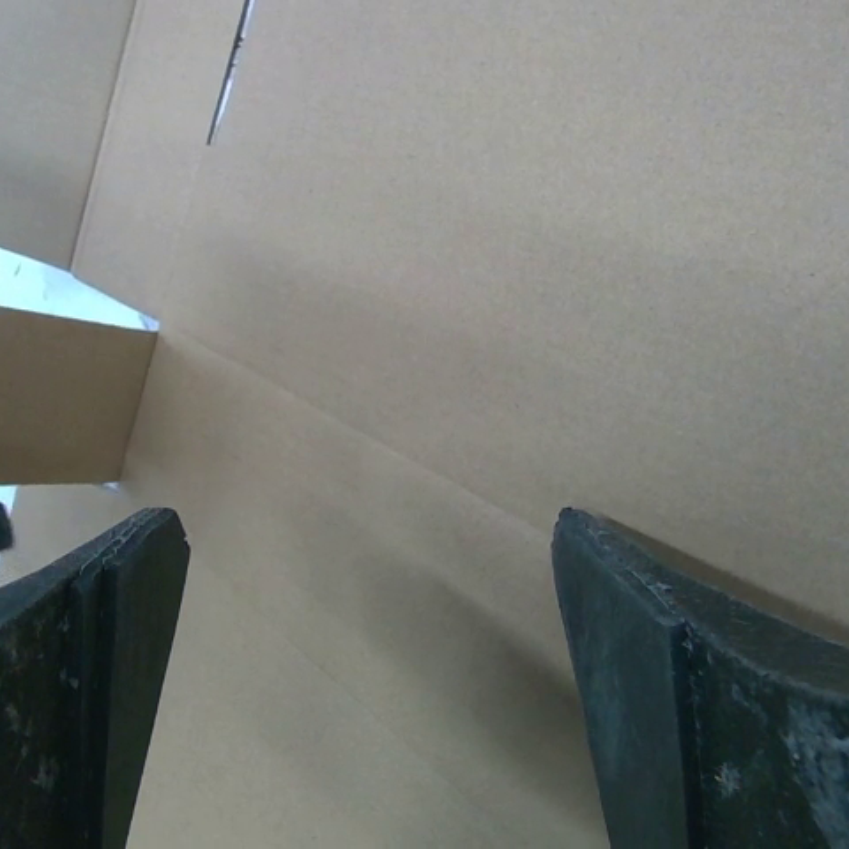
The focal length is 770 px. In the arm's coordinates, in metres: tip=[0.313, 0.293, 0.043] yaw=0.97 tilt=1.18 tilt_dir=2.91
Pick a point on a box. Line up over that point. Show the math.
Box: at (673, 266)
Where the gripper would land: (457, 529)
Gap right in the picture: about 0.052 m
Gap up in the picture: about 0.048 m
Picture right, in the arm's axes = (cos(yaw), sin(yaw)) = (cos(0.97), sin(0.97)) = (0.565, 0.825)
Picture up, in the arm's axes = (-sin(yaw), cos(yaw)) = (-0.825, 0.565)
Move = gap right * picture right + gap up * picture up = 0.052 * (0.565, 0.825) + 0.048 * (-0.825, 0.565) = (-0.010, 0.070) m
Target = tip + move = (0.313, 0.293) + (-0.010, 0.070) = (0.303, 0.363) m
Length of the move = sqrt((-0.010)^2 + 0.070^2) = 0.071 m
Lined up before moving (within 0.02 m)? 0.071 >= 0.02, so no
